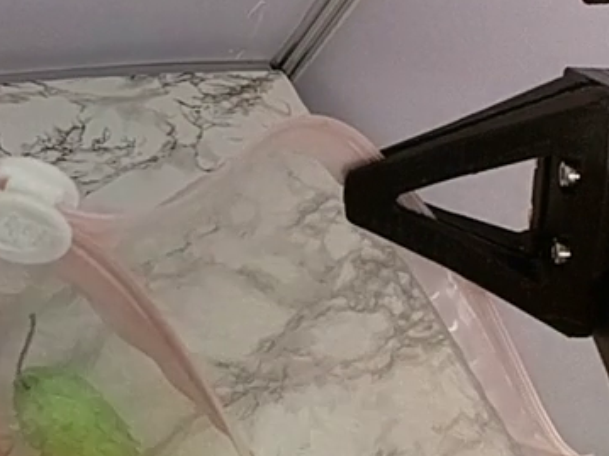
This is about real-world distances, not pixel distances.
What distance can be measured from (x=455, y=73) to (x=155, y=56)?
359 millimetres

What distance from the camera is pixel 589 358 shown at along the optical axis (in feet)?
1.91

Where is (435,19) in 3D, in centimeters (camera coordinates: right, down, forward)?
(15.9, -24.6, 64.1)

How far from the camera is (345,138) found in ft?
0.54

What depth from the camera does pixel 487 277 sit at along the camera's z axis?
155mm

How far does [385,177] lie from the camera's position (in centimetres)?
15.8

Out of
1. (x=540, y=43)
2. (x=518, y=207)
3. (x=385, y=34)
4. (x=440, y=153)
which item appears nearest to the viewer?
(x=440, y=153)

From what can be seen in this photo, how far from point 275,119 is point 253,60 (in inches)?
4.73

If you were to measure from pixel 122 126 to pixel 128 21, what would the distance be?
12.2cm

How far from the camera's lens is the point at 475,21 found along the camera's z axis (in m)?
0.60

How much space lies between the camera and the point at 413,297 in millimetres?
653

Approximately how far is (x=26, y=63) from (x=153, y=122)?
6.15 inches

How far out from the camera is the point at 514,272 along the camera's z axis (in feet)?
0.50

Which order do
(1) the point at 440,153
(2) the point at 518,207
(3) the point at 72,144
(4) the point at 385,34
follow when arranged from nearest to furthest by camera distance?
(1) the point at 440,153, (3) the point at 72,144, (2) the point at 518,207, (4) the point at 385,34

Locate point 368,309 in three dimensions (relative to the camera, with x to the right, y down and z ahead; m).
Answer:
(0.070, 0.088, 0.614)

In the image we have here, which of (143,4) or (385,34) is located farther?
(385,34)

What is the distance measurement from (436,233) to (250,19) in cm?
60.4

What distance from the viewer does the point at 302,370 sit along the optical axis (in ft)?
1.74

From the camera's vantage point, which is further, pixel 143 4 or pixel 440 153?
pixel 143 4

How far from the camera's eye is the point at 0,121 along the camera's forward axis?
490 mm

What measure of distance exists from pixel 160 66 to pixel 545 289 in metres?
0.61

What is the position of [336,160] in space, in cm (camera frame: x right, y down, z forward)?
(0.9, -2.0, 16.7)

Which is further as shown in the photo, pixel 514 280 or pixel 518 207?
pixel 518 207
